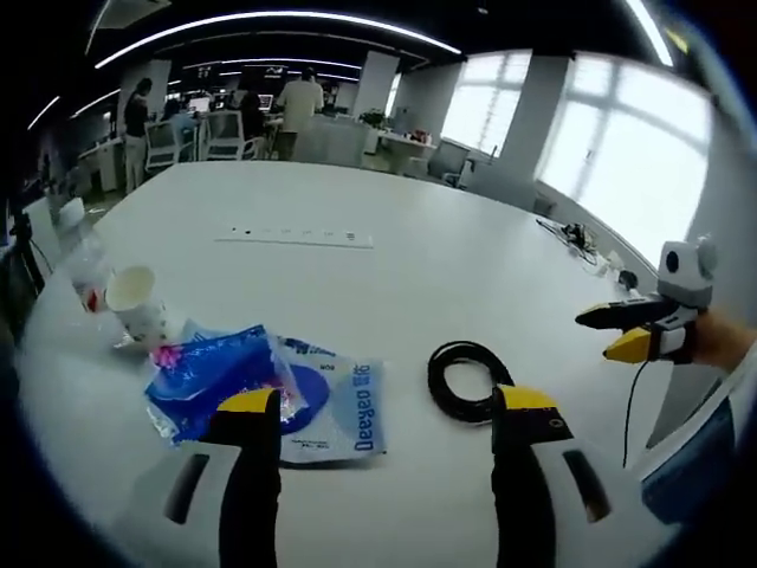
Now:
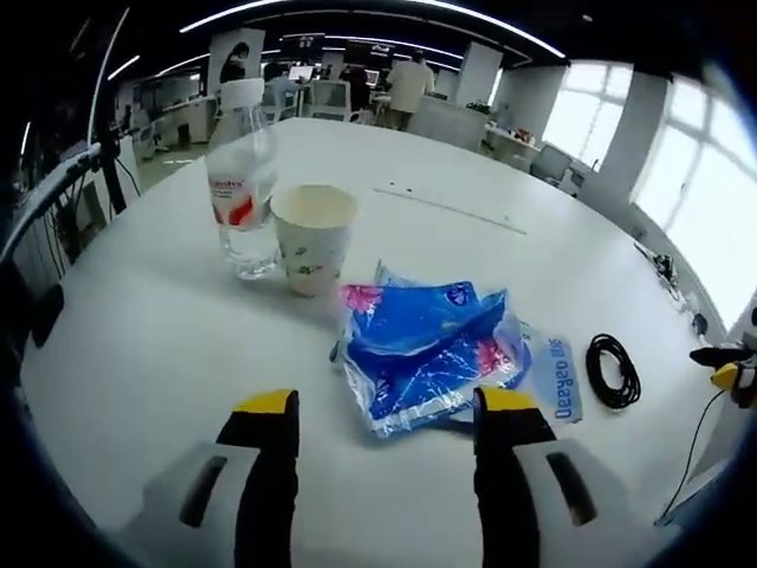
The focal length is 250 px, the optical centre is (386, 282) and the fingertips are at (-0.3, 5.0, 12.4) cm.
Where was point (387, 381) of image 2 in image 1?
[188, 421]
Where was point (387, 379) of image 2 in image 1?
[189, 419]
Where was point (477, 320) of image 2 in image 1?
[242, 363]
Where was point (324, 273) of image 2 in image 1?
[150, 339]
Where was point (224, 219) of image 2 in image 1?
[86, 308]
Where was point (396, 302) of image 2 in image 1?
[191, 355]
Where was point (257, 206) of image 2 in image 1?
[99, 297]
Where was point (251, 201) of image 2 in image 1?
[94, 294]
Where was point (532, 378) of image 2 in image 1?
[331, 410]
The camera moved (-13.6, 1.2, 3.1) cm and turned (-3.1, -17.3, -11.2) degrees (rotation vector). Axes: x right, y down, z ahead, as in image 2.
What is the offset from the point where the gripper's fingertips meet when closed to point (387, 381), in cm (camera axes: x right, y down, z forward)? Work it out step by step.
In image 1: (188, 421)
Lens distortion: too large to triangulate
Estimated depth ≈ 14.9 cm
Right of the camera ≈ 0.0 cm
Down from the camera ≈ 6.3 cm
Offset = (right, down, depth) - fingertips = (0.0, 6.3, 14.9) - (-0.3, 5.0, 12.4) = (0.3, 1.3, 2.5) cm
Would the fingertips close on that exact spot? no
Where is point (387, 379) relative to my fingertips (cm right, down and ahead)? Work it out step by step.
In image 1: (189, 419)
Lens distortion: too large to triangulate
Estimated depth ≈ 15.0 cm
Right of the camera ≈ 0.1 cm
Down from the camera ≈ 6.2 cm
Offset = (right, down, depth) - fingertips = (0.1, 6.2, 15.0) - (-0.3, 5.0, 12.4) = (0.4, 1.2, 2.6) cm
Would the fingertips close on that exact spot? no
